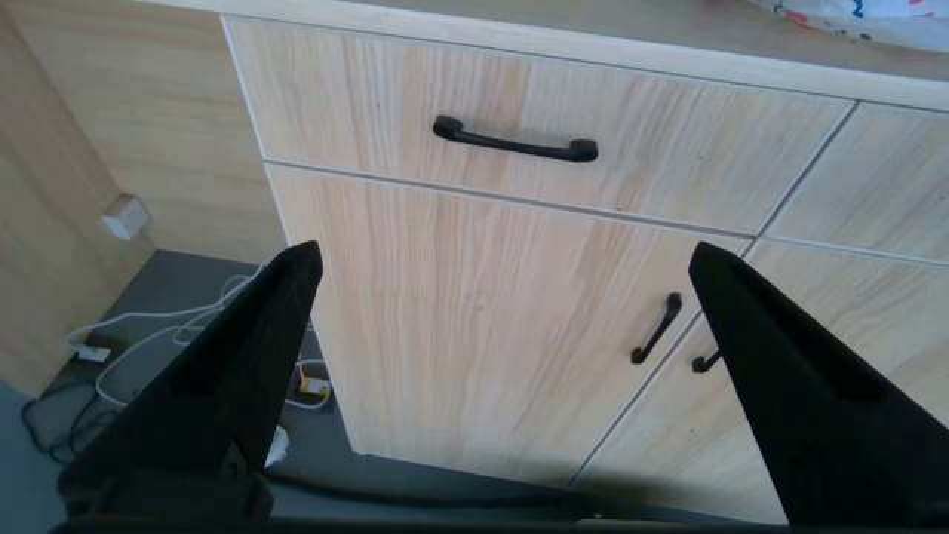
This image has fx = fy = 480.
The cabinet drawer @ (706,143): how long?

around 44.6 cm

